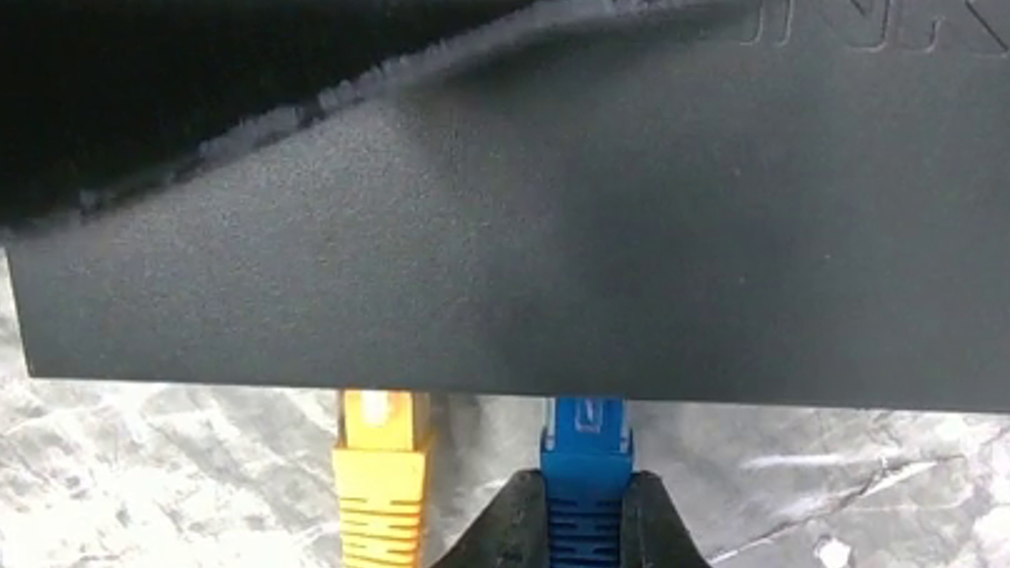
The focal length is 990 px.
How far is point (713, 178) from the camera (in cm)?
11.5
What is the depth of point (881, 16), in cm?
10.8
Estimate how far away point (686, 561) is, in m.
0.104
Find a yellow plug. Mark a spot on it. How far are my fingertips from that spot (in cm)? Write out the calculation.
Where the fingertips would meet: pixel (583, 495), depth ≈ 14.9 cm
Yellow plug: pixel (381, 459), depth ≈ 13.9 cm
Ahead = object depth - fingertip depth = 13.9 - 14.9 = -1.0 cm
Right of the fingertips ≈ -2.8 cm
Down from the fingertips ≈ -0.6 cm
Distance = sqrt(ahead^2 + right^2 + down^2) = sqrt((-1.0)^2 + (-2.8)^2 + (-0.6)^2) = 3.0 cm
